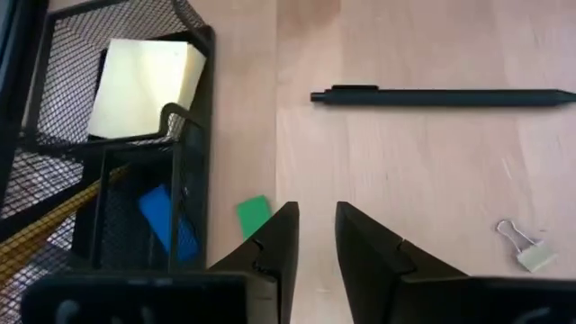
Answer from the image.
The left/right gap between the gripper fingers and the black pen measures three inches to the right.
The Euclidean distance from the gripper fingertips to the green eraser is three inches.
Along the gripper's pointing direction, the black pen lies ahead of the fingertips by three inches.
To line the gripper up with the small binder clip, it should move four inches to the right and one inch down.
